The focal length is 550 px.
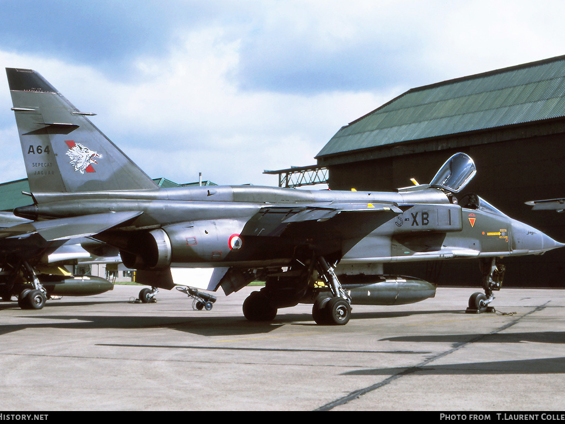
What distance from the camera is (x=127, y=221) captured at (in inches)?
424

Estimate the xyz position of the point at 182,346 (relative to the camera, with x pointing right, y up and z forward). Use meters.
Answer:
(-1.60, -2.15, 8.80)

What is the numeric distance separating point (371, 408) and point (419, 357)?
3.00m

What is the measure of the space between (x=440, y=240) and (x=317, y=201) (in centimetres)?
339

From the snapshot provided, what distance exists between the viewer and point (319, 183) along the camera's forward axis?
46105 millimetres

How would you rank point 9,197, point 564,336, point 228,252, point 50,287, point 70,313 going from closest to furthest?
point 564,336, point 228,252, point 70,313, point 50,287, point 9,197

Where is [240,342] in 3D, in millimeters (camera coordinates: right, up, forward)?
(-712, -2201, 9286)

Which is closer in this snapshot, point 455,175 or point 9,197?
point 455,175

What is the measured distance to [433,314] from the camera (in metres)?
14.9

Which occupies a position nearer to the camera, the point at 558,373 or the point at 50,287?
the point at 558,373

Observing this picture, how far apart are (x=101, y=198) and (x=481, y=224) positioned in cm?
966

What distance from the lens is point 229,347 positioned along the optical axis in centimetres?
868

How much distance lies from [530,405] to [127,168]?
909cm

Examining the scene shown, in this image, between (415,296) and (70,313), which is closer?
(415,296)

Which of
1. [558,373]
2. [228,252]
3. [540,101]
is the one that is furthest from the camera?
[540,101]

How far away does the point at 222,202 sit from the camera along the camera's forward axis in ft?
39.1

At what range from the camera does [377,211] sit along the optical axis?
11018mm

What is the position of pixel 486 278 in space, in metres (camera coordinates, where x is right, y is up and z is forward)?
(5.55, -1.79, 14.92)

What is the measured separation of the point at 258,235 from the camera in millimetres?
11644

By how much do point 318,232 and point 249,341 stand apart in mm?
3484

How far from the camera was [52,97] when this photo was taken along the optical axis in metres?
11.0

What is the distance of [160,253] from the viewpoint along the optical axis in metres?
10.7

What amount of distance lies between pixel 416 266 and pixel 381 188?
22.2 ft
